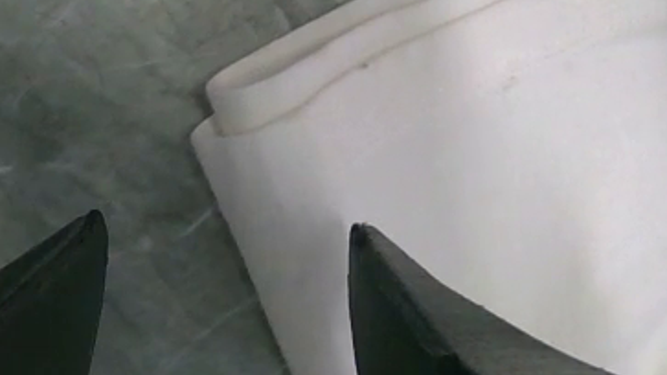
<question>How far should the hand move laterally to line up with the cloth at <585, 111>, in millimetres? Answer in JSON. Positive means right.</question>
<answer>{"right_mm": 92}</answer>
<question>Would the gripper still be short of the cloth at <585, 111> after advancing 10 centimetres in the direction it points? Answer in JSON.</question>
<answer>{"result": false}</answer>
